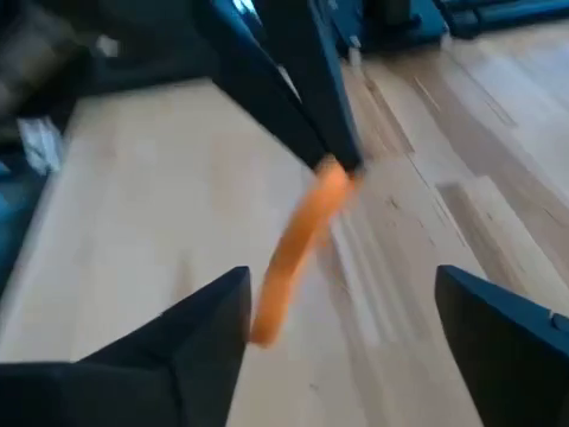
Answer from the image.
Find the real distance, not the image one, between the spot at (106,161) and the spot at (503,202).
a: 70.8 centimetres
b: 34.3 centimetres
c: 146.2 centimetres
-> b
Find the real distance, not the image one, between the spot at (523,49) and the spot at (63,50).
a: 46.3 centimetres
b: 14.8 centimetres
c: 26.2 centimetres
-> a
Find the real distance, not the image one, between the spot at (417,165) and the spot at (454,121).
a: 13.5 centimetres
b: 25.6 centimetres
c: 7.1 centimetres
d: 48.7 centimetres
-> c
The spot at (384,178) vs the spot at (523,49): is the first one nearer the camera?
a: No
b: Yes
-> b
